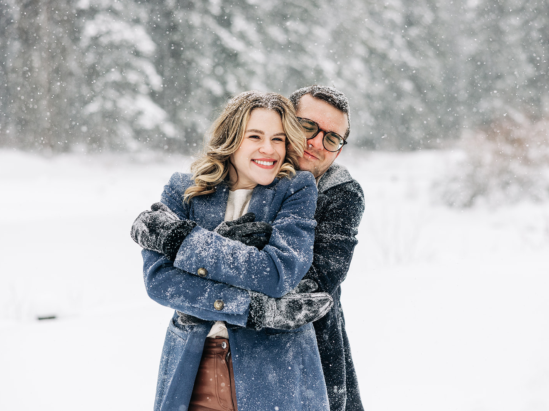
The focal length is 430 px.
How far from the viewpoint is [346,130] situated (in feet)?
5.99

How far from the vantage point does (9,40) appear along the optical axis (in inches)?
584

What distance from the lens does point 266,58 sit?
17.0 meters

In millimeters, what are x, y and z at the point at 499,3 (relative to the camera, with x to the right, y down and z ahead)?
(12616, -11357, 23701)

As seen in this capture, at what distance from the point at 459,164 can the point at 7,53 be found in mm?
15500

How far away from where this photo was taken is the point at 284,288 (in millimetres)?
1277

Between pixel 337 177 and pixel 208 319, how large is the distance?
74cm

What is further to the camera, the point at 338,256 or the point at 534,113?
the point at 534,113

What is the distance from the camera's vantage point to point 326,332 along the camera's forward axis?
162 centimetres

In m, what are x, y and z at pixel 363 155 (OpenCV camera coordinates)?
(4.46, -2.51, 21.22)

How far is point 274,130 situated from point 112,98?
14.7 metres

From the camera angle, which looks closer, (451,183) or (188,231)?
(188,231)

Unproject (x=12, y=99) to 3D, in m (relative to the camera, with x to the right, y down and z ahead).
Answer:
(-9.18, -3.71, 15.10)

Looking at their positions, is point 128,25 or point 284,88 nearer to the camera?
point 128,25

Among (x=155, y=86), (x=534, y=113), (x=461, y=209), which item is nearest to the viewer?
(x=461, y=209)

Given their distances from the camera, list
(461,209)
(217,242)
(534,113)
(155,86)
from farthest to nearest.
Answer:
(534,113), (155,86), (461,209), (217,242)

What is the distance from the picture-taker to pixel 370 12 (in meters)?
21.9

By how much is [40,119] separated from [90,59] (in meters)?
2.92

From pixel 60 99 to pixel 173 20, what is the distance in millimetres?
5027

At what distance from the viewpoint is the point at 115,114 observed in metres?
14.8

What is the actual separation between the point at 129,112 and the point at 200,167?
1436cm

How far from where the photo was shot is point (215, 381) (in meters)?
1.42

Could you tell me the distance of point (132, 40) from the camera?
14502 mm
